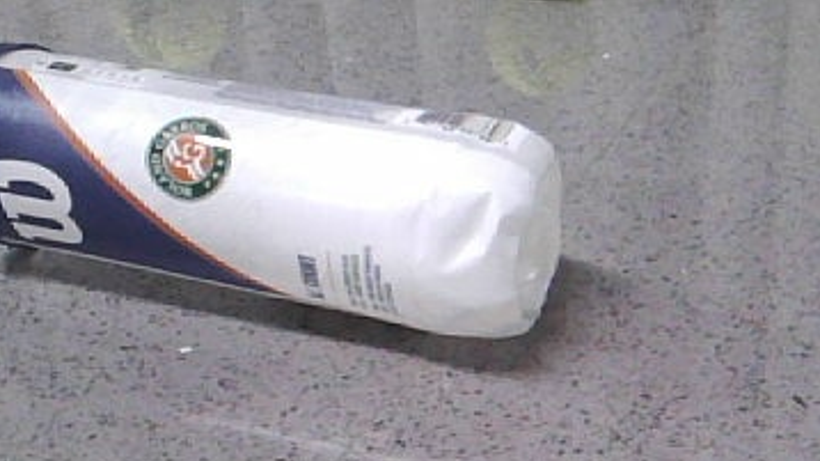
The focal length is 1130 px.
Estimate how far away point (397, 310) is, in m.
0.371
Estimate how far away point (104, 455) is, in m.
0.353
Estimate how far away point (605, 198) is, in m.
0.468
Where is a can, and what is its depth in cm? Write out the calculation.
Pixel: (408, 216)
Edges: (230, 285), (260, 87)
Size in pixels = sqrt((260 - 230)^2 + (285 - 87)^2) = 200 px
Actual size ≈ 6.7 cm
Depth = focal length * actual size / size in pixels = 1130 * 6.7 / 200 = 37.9 cm
